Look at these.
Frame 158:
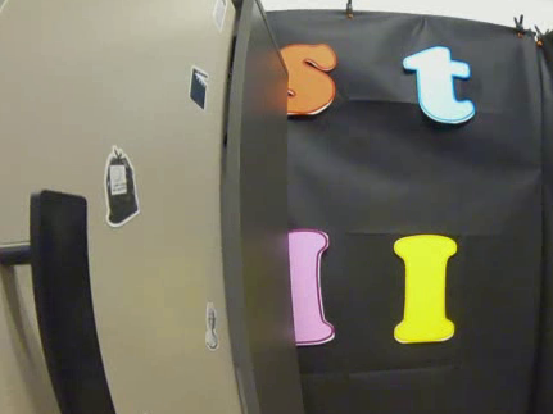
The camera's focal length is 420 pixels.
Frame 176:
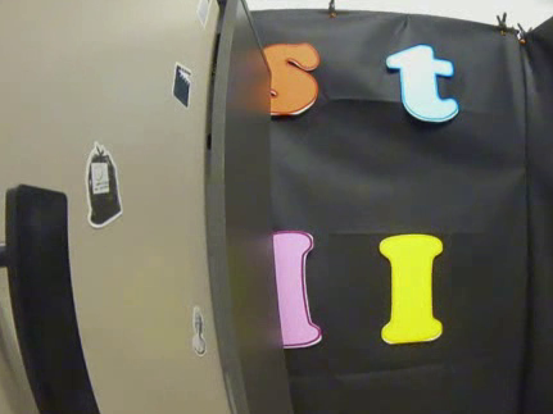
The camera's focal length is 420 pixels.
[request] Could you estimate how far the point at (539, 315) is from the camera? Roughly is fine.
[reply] Approx. 73 centimeters.
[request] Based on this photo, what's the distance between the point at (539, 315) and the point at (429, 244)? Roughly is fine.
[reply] Approx. 32 centimeters.
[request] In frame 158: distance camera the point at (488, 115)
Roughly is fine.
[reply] Approx. 85 centimeters.
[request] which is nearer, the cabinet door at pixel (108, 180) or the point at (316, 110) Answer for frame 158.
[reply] The cabinet door at pixel (108, 180).
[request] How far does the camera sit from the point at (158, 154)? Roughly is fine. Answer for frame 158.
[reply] Approx. 27 centimeters.
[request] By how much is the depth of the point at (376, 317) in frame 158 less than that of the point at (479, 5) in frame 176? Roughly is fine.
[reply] 14 centimeters.
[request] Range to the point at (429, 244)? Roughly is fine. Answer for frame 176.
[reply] Approx. 82 centimeters.
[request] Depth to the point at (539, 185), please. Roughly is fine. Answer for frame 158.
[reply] Approx. 81 centimeters.
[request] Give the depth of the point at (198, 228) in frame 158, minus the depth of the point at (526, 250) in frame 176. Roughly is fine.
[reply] -47 centimeters.
